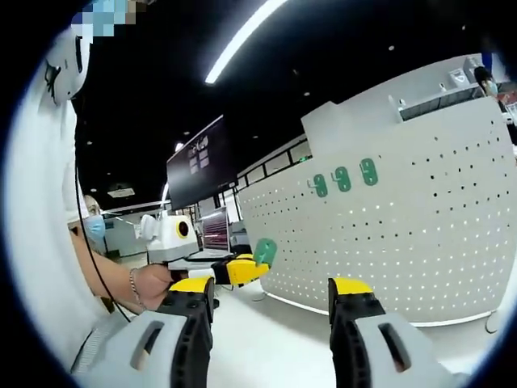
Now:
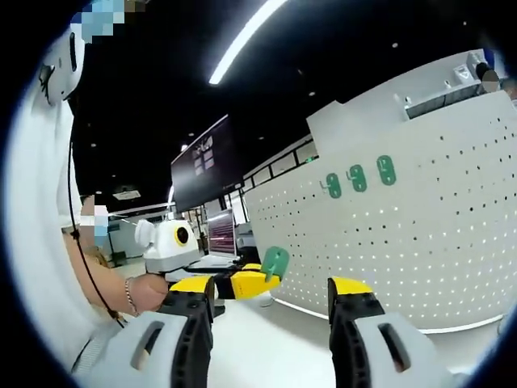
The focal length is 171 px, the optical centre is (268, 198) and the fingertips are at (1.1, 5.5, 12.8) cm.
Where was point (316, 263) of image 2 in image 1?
[304, 257]
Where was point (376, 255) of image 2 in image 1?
[361, 250]
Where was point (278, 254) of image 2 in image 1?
[268, 245]
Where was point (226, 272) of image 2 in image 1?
[222, 261]
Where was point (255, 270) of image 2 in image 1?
[248, 258]
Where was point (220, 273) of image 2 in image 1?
[217, 261]
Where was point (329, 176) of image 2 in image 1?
[316, 177]
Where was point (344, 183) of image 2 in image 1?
[330, 183]
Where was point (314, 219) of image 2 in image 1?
[303, 216]
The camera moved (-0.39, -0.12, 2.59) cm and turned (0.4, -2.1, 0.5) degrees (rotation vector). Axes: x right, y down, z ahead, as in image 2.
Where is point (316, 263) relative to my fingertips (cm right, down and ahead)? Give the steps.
Match in image 1: (304, 257)
Lens distortion: small
Without the rotation = (304, 257) rotated by (-0.4, 2.1, -0.5) degrees = (311, 259)
Disparity in x = 311 - 316 = -5 px, too small to triangulate
Estimated depth ≈ 34.7 cm
Right of the camera ≈ 10.5 cm
Down from the camera ≈ 14.1 cm
From the fingertips = (right, down, depth) - fingertips = (10.5, 14.1, 34.7) - (1.1, 5.5, 12.8) = (9.4, 8.6, 21.9) cm
Between the fingers? no
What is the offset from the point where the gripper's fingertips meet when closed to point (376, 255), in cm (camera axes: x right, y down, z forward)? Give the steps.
Match in image 1: (361, 250)
Lens distortion: too large to triangulate
Estimated depth ≈ 23.5 cm
Right of the camera ≈ 18.3 cm
Down from the camera ≈ 9.5 cm
From the fingertips = (right, down, depth) - fingertips = (18.3, 9.5, 23.5) - (1.1, 5.5, 12.8) = (17.2, 4.0, 10.7) cm
Between the fingers? no
